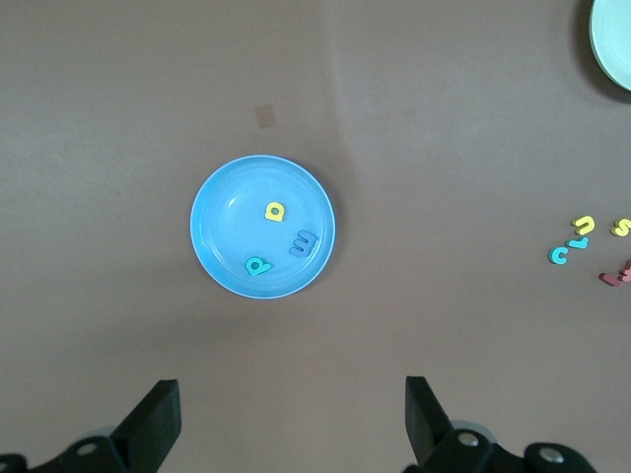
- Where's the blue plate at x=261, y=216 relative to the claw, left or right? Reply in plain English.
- Left, that's it.
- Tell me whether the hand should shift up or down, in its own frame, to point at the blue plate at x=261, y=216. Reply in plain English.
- It's up in the gripper's frame.
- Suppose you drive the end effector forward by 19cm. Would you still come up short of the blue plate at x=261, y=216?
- Yes.
